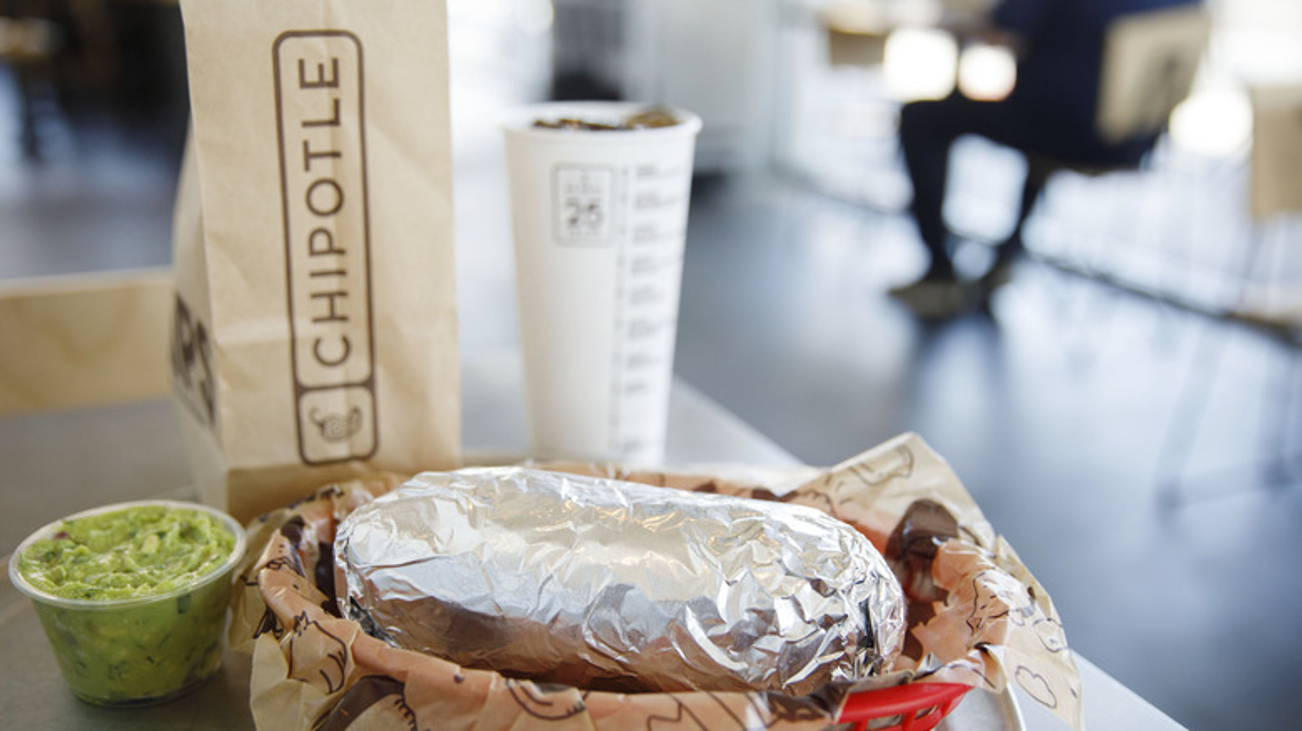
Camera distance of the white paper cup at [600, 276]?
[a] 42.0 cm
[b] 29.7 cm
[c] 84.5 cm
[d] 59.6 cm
[d] 59.6 cm
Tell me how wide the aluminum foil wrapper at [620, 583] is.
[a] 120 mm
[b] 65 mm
[b] 65 mm
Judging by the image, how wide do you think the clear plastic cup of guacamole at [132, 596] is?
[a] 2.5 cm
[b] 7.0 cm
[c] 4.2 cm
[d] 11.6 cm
[b] 7.0 cm
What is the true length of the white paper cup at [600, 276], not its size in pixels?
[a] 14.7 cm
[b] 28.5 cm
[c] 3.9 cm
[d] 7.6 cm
[a] 14.7 cm
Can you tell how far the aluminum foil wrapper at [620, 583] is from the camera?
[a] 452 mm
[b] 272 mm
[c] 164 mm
[a] 452 mm
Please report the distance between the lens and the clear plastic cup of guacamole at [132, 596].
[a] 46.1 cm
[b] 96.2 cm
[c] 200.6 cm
[a] 46.1 cm
